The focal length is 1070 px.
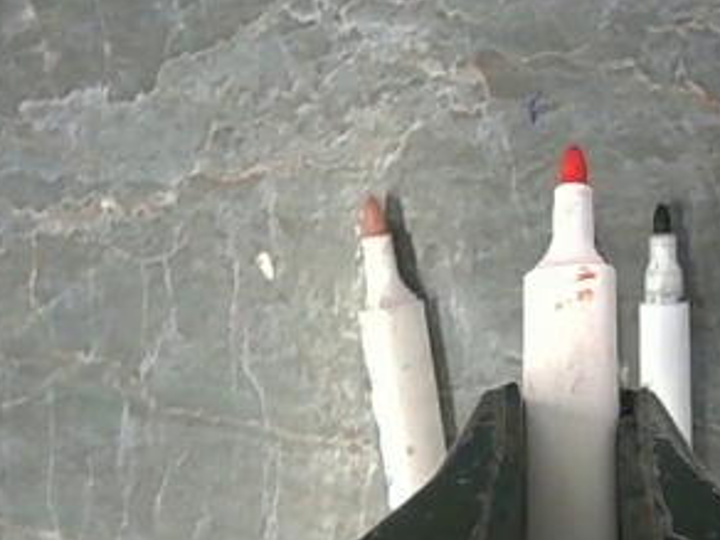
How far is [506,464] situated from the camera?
11.1cm

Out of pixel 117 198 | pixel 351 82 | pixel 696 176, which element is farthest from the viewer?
pixel 117 198

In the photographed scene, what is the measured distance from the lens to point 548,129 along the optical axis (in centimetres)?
19.5

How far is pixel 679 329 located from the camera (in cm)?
18.6

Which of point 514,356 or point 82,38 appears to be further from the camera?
point 82,38

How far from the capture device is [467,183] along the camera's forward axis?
0.661 feet

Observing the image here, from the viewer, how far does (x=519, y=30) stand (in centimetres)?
19.5

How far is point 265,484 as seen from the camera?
0.732ft

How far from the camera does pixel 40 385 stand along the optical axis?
0.239m

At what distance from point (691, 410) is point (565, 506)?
2.99 inches

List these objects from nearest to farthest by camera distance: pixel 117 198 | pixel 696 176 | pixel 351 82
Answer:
pixel 696 176 < pixel 351 82 < pixel 117 198

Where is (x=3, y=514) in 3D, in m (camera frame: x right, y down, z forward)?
(-0.074, 0.052, 0.246)

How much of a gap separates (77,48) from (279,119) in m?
0.045

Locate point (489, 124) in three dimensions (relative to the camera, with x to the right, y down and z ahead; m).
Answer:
(0.025, -0.027, 0.199)

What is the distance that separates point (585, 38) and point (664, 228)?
0.123 ft

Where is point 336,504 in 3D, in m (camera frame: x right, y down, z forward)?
(-0.004, 0.047, 0.218)

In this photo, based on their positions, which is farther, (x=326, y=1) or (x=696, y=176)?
(x=326, y=1)

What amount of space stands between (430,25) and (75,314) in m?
0.095

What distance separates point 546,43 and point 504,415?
0.089m

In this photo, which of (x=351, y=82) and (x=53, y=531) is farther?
(x=53, y=531)

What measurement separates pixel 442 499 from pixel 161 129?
0.454ft

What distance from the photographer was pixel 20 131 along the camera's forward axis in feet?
0.770

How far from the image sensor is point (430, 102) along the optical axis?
7.97 inches
